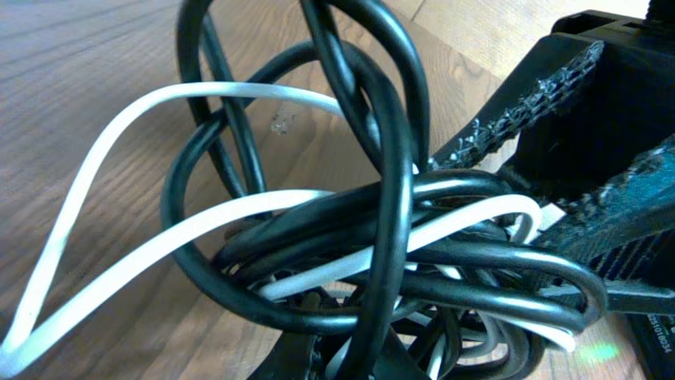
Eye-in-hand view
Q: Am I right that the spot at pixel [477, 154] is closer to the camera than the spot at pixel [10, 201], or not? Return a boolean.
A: True
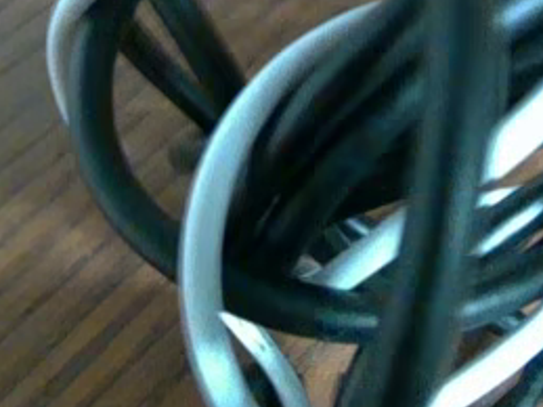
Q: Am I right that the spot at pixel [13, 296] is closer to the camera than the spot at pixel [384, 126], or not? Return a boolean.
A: False
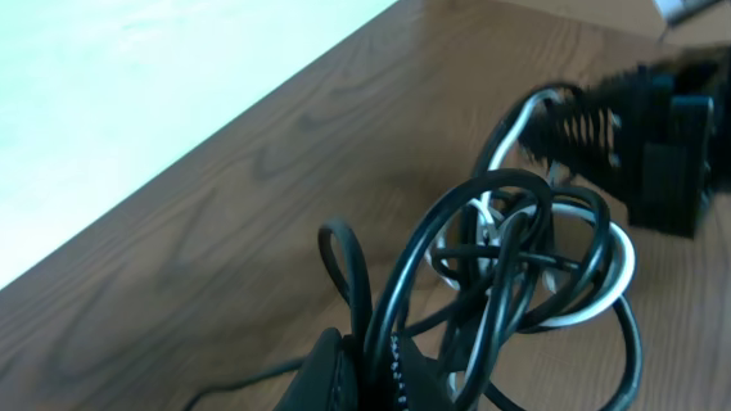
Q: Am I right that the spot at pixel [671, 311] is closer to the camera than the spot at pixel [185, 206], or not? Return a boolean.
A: True
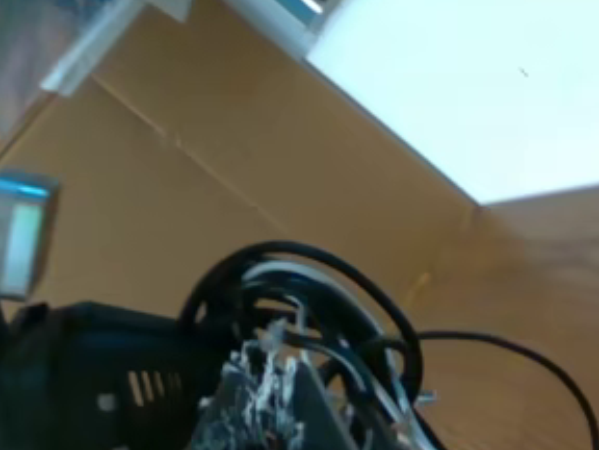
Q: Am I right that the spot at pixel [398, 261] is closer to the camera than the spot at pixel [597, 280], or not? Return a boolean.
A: False
